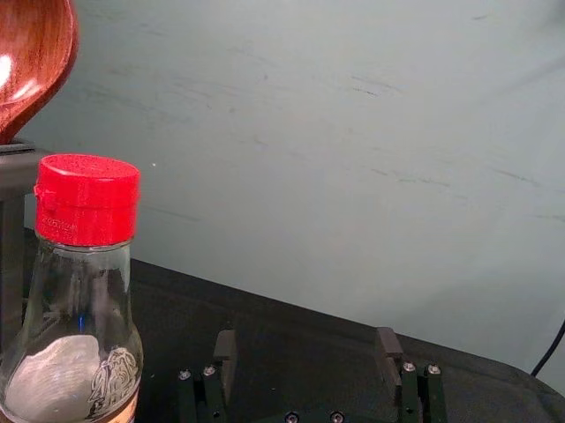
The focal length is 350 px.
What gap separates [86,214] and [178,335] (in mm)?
229

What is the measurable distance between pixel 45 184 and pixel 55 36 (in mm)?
79

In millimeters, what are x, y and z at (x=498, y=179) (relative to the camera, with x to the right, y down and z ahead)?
(390, -60, 621)

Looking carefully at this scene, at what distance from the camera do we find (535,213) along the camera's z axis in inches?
24.87

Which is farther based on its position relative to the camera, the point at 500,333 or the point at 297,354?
the point at 500,333

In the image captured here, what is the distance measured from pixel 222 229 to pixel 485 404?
0.519 m

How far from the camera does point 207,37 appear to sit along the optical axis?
608 mm

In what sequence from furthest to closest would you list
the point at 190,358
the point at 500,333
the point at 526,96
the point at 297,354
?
the point at 500,333 → the point at 526,96 → the point at 297,354 → the point at 190,358

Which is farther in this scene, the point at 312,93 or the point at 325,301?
the point at 325,301

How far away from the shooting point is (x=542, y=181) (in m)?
0.614

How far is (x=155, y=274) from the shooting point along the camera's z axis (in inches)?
15.10

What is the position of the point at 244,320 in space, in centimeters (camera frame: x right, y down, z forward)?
(-3.7, 10.9, 34.8)

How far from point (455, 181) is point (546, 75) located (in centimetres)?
21.5

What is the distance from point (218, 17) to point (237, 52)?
0.213 ft

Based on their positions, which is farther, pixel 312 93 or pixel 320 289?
pixel 320 289

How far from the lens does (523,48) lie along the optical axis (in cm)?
55.8

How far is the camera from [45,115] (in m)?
0.686

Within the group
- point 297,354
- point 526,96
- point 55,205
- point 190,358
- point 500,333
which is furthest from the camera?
point 500,333

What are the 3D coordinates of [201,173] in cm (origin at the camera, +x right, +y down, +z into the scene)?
(-15.8, -7.7, 68.3)

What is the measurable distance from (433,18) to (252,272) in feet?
1.864

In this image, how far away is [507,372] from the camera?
37.3 centimetres

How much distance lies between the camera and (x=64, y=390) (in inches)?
4.43

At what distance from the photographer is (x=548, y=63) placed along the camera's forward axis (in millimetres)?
560
